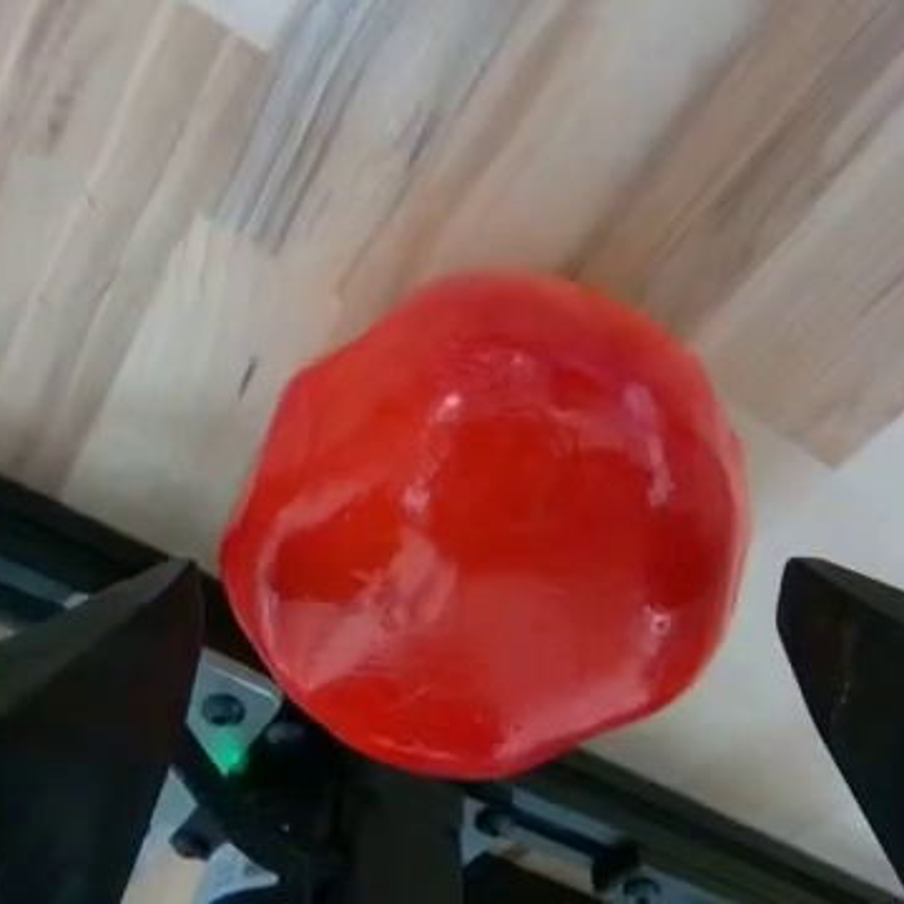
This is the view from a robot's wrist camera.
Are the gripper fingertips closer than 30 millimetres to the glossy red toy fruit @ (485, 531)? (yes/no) yes
